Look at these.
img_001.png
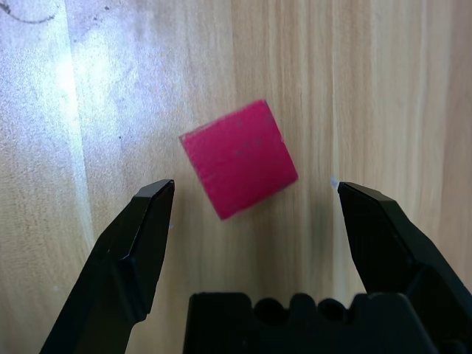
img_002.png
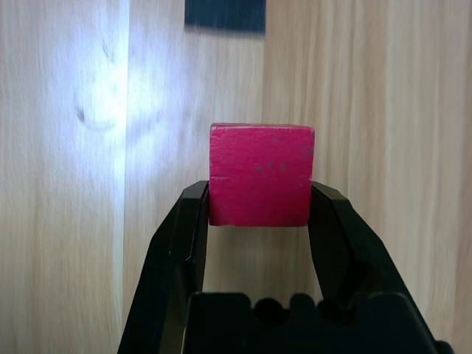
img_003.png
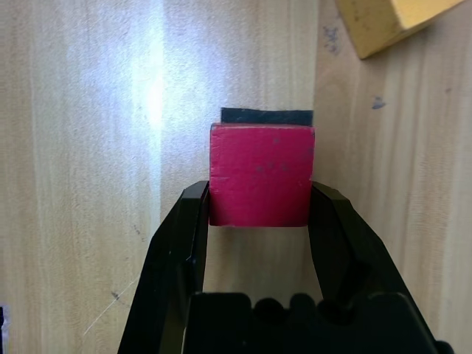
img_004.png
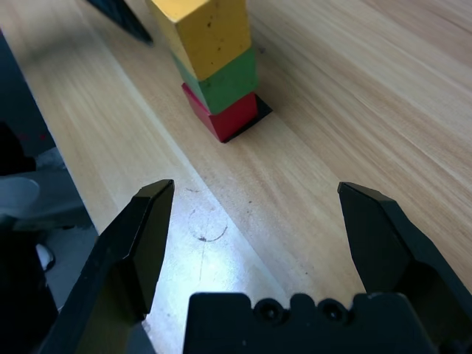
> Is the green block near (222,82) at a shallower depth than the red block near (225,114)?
yes
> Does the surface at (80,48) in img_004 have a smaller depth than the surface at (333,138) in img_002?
no
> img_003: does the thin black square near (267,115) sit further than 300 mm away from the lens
no
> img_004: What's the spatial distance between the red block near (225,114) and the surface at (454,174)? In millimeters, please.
approximately 161 mm
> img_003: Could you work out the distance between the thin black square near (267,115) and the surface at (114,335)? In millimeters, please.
approximately 152 mm
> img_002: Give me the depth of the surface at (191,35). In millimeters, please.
approximately 167 mm
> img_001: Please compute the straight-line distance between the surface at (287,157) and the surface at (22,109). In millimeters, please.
approximately 134 mm
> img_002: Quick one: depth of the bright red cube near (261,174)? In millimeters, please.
approximately 114 mm
